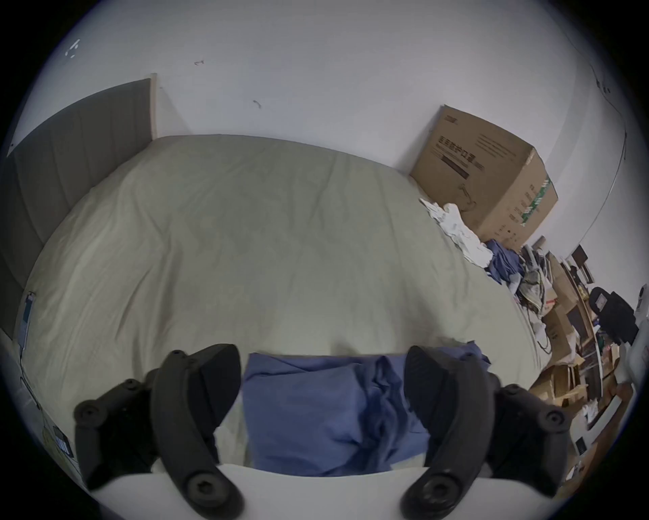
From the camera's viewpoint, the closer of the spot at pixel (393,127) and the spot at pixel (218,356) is the spot at pixel (218,356).
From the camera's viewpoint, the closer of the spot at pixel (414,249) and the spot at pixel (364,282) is the spot at pixel (364,282).
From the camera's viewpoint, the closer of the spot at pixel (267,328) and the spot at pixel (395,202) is the spot at pixel (267,328).
